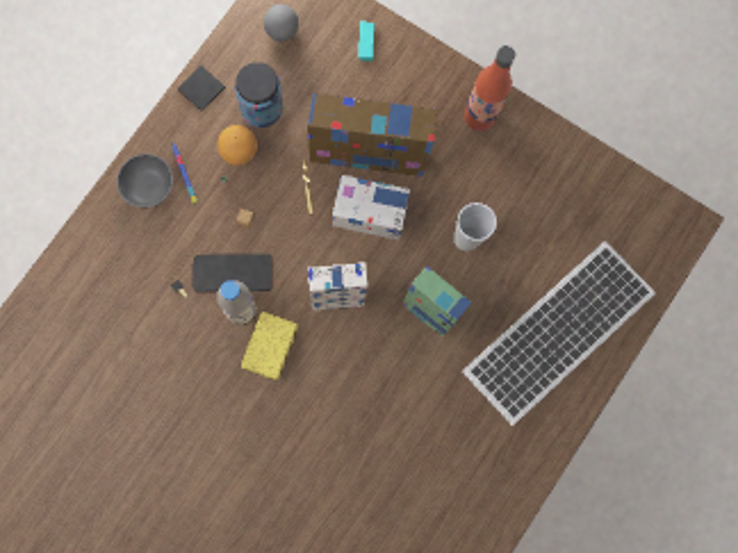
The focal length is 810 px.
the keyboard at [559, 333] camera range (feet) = 4.8
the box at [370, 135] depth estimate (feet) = 4.6
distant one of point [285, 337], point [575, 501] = point [575, 501]
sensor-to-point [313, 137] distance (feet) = 4.7
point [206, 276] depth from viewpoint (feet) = 4.8
